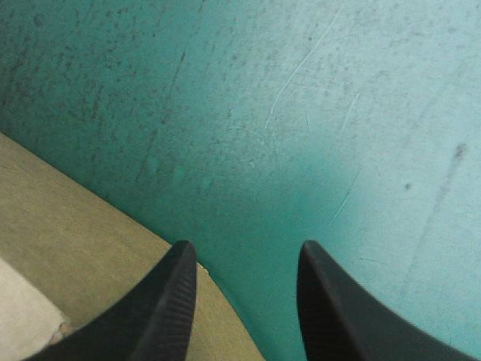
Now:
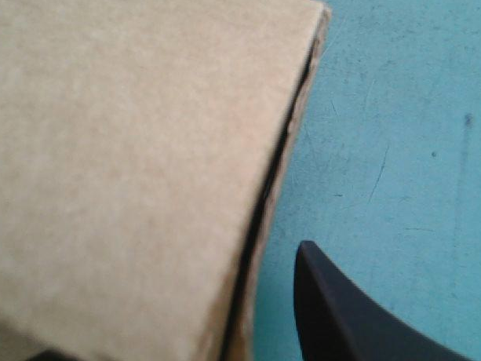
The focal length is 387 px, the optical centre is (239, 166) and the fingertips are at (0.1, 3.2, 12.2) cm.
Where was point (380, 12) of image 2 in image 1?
[385, 5]
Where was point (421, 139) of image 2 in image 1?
[399, 167]
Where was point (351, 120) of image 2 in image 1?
[324, 139]
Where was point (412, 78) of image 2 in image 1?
[404, 95]
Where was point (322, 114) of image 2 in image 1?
[293, 130]
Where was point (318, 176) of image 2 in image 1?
[280, 197]
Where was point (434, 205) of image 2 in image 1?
[394, 239]
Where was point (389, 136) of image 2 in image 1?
[362, 162]
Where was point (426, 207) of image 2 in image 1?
[385, 240]
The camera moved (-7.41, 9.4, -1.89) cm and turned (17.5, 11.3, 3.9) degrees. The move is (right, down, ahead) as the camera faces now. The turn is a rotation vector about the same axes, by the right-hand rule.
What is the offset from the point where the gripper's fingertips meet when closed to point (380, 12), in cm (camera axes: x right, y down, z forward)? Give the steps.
Match in image 1: (385, 5)
Lens distortion: small
Corrected for the turn = (385, 5) rotated by (-17.5, -11.3, -3.9) degrees = (289, 130)
Disparity in y = 130 - 12 = 118 px
Pixels from centre = 130 - 166 = -36 px
Depth = (focal length * move down - pixels from centre * move ahead) / disparity = (387 * 9.4 - (-36) * (-1.89)) / 118 = (3637.8 - 68.04) / 118 = 3569.76 / 118 = 30.3 cm
Right of the camera: about 10.9 cm
Down from the camera: about -11.9 cm
Offset = (right, down, depth) - fingertips = (10.9, -11.9, 30.3) - (0.1, 3.2, 12.2) = (10.8, -15.1, 18.1) cm
Between the fingers? no
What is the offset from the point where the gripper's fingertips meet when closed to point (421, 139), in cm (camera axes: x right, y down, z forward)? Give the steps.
Match in image 1: (399, 167)
Lens distortion: small
Corrected for the turn = (399, 167) rotated by (-17.5, -11.3, -3.9) degrees = (324, 277)
Disparity in y = 277 - 139 = 138 px
Pixels from centre = 277 - 166 = 111 px
Depth = (focal length * move down - pixels from centre * move ahead) / disparity = (387 * 9.4 - 111 * (-1.89)) / 138 = (3637.8 - (-209.79)) / 138 = 3847.59 / 138 = 27.9 cm
Right of the camera = (x - centre x) * depth / focal length = (421 - 239) * 27.9 / 387 = 13.1 cm
Down from the camera = (y - centre y) * depth / focal length = (139 - 166) * 27.9 / 387 = -1.9 cm
Offset = (right, down, depth) - fingertips = (13.1, -1.9, 27.9) - (0.1, 3.2, 12.2) = (13.0, -5.1, 15.7) cm
Between the fingers? no
